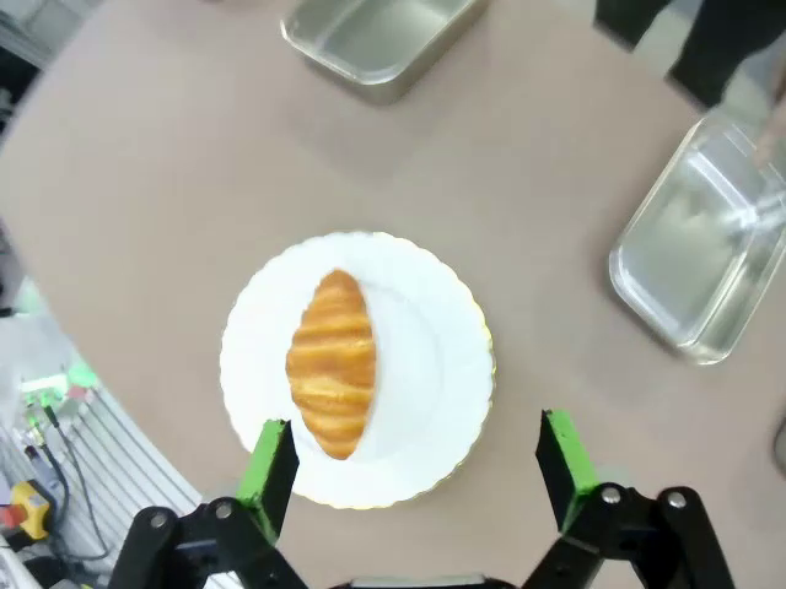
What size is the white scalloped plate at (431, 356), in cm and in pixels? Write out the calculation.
True span: about 22.3 cm
Opposite edges: (357, 232), (357, 508)
Apparent span = 508 - 232 = 276 px
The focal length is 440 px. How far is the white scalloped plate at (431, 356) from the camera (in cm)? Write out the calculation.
Depth = focal length * true span / apparent span = 440 * 22.3 / 276 = 35.6 cm
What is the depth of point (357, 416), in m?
0.320
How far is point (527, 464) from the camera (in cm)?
33.4
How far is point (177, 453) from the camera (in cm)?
37.5
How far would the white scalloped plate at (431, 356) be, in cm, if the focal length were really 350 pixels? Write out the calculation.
Depth = focal length * true span / apparent span = 350 * 22.3 / 276 = 28.3 cm
